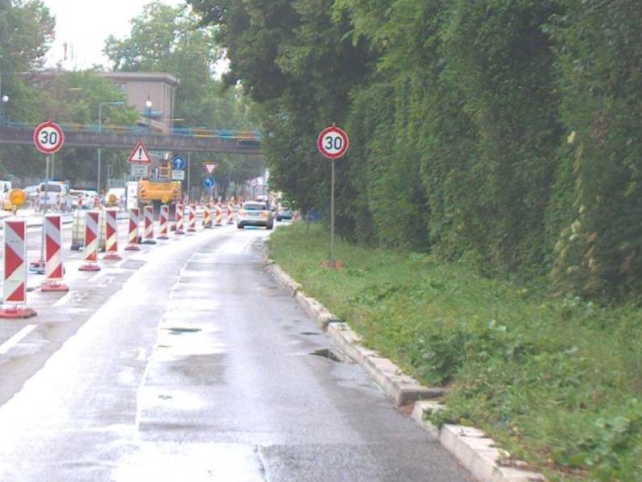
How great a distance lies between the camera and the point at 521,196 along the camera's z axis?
40.6m

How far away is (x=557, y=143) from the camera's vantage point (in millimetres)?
37656

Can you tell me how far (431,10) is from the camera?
39766mm

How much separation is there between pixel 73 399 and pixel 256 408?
151cm

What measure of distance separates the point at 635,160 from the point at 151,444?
16667mm

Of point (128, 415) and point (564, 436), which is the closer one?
point (564, 436)

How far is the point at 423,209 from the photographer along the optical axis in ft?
188

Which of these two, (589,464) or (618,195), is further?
(618,195)

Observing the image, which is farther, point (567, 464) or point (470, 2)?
point (470, 2)

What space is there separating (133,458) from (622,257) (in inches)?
657

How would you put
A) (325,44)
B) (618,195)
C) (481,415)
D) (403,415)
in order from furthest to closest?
(325,44) > (618,195) > (403,415) > (481,415)

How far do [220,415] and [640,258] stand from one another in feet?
45.0

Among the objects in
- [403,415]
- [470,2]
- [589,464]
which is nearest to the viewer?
[589,464]

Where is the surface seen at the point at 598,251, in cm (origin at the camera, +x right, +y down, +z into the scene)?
(331, 12, 3311)

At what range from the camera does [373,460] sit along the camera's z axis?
652 inches

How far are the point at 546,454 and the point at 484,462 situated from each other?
85 centimetres

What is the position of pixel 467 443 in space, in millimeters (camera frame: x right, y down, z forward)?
(913, 1256, 17326)

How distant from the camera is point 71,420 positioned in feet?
62.0

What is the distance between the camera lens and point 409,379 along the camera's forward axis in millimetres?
22546

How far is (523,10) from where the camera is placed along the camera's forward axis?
37380 mm

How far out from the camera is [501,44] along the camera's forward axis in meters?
37.7

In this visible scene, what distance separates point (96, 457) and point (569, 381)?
3790mm

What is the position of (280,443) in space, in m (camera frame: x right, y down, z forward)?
(-0.26, 1.27, 17.52)
